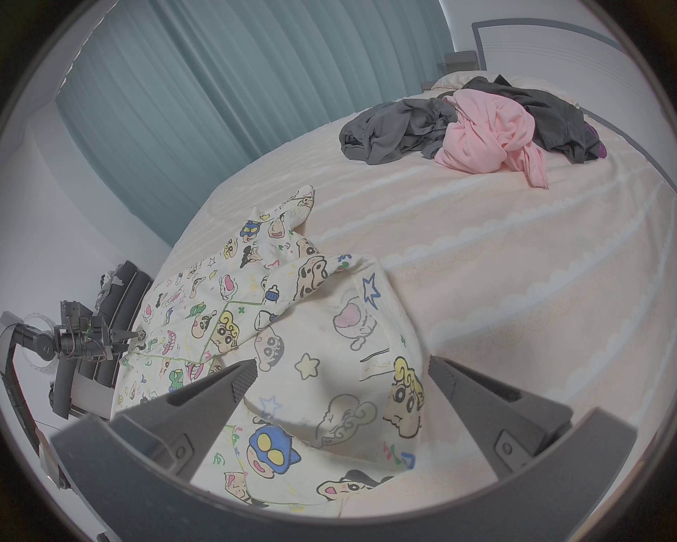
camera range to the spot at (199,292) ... 0.285 meters.
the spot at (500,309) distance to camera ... 0.108 meters.
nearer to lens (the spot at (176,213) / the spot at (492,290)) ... The spot at (492,290).
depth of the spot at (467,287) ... 0.129 meters.
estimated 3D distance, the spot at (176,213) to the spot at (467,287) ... 2.319 meters.
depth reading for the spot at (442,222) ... 0.173 meters.
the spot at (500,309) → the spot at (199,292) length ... 0.416 meters.
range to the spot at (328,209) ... 0.274 meters.
